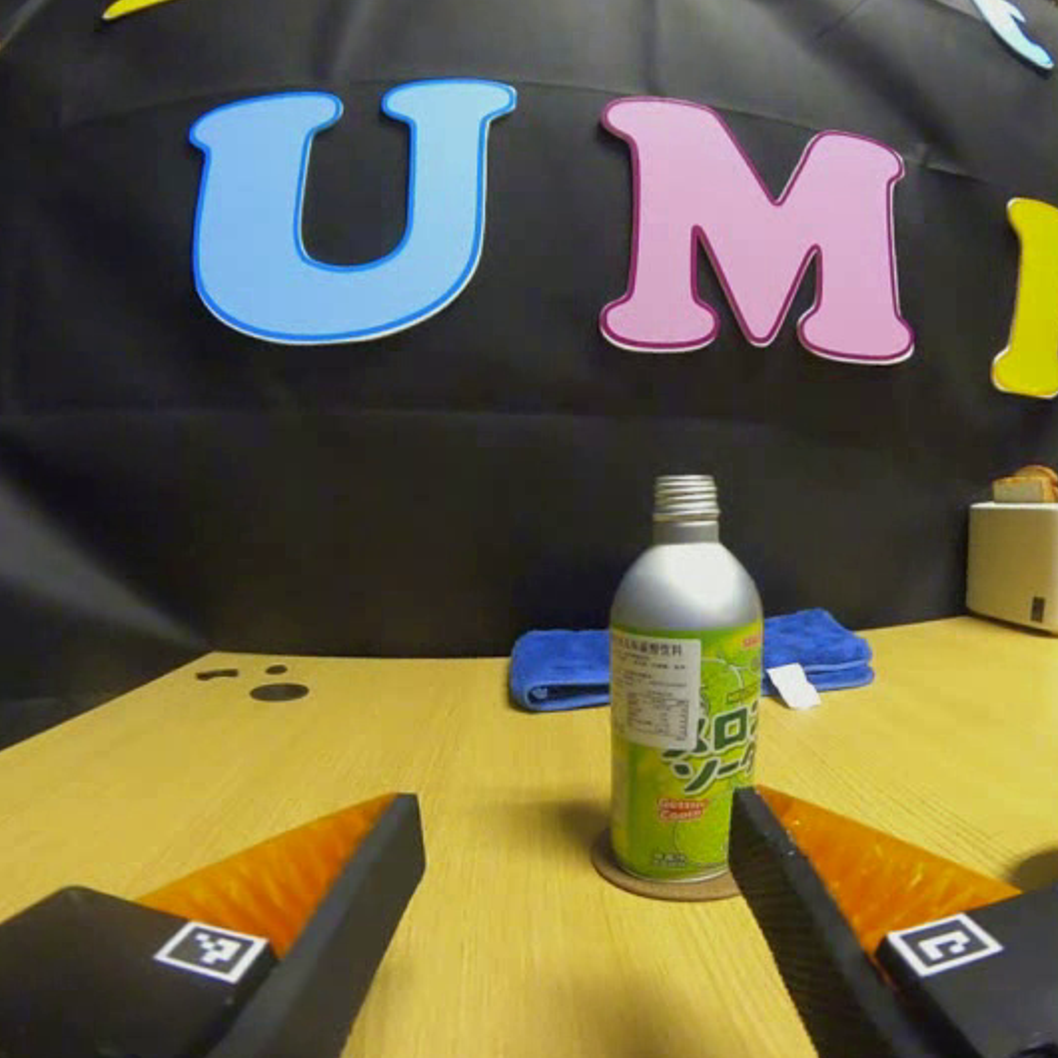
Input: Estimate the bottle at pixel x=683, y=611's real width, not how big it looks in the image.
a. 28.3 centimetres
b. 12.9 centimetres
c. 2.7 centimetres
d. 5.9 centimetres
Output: d. 5.9 centimetres
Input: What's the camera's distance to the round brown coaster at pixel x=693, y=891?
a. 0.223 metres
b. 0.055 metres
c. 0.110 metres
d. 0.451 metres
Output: a. 0.223 metres
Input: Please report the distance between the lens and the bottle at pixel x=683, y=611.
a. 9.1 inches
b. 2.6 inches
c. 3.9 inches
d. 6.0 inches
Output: a. 9.1 inches
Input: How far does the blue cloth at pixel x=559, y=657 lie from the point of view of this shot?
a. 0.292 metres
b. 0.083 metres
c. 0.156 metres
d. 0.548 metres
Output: d. 0.548 metres
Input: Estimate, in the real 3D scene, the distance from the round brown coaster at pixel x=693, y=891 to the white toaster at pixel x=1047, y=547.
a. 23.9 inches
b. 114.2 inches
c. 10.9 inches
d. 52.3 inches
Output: a. 23.9 inches
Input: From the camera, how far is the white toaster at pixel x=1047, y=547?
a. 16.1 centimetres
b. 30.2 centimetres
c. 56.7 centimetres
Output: c. 56.7 centimetres
